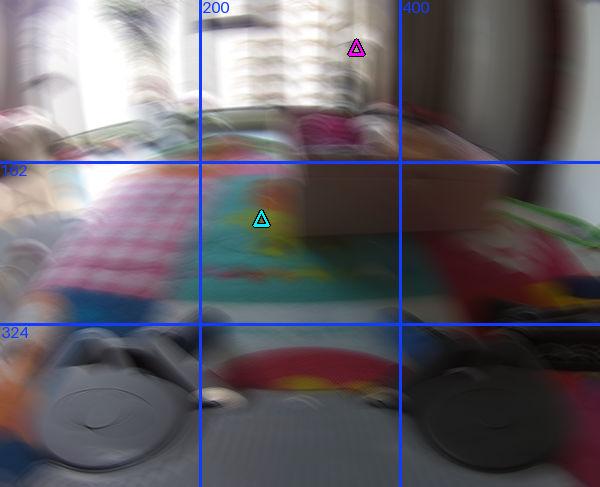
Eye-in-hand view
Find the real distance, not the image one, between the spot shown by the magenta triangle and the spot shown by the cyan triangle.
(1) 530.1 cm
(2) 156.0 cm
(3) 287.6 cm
(2) 156.0 cm
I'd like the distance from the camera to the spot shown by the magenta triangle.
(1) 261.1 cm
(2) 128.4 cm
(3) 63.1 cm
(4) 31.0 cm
(2) 128.4 cm
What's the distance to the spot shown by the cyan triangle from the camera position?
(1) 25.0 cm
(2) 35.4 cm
(1) 25.0 cm
